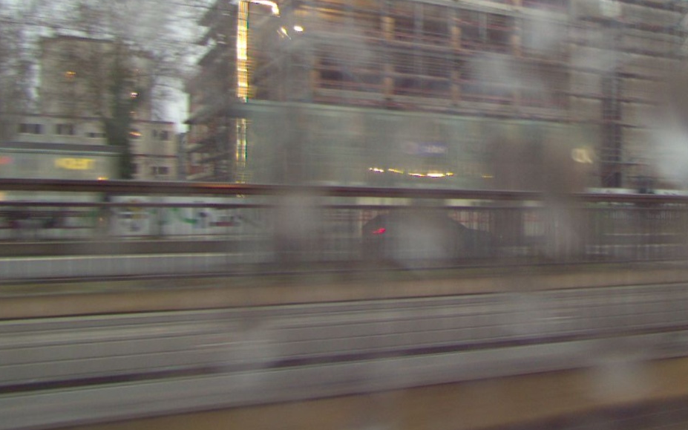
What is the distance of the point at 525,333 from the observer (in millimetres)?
10989

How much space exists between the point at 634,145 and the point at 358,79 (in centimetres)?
2537

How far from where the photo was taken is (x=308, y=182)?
40.7ft

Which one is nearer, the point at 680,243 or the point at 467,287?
the point at 680,243

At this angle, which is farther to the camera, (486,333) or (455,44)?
(455,44)

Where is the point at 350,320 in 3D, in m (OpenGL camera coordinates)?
(0.11, -1.36, -9.96)

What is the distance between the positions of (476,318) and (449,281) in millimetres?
686

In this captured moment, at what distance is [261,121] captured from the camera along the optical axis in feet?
40.3

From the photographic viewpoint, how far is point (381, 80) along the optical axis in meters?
51.1

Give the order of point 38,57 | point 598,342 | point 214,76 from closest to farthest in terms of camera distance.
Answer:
point 598,342 < point 38,57 < point 214,76

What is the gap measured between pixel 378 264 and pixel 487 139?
343 centimetres

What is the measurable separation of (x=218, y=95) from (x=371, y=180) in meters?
66.1

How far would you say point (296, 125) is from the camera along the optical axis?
12.4 m

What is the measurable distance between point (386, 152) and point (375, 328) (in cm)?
391

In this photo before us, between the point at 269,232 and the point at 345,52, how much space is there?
125 feet

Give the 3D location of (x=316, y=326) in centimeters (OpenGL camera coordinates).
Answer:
(-33, -137, -956)

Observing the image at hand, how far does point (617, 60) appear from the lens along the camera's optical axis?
58888 mm

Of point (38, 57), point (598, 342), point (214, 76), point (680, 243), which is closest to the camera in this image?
point (680, 243)

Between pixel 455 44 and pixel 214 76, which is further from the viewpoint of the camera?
pixel 214 76

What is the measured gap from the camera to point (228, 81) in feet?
224

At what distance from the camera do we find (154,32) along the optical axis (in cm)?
2526

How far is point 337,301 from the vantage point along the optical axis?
1010 centimetres

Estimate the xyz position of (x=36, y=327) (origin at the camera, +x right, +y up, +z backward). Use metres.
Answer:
(-3.35, -1.18, -8.62)
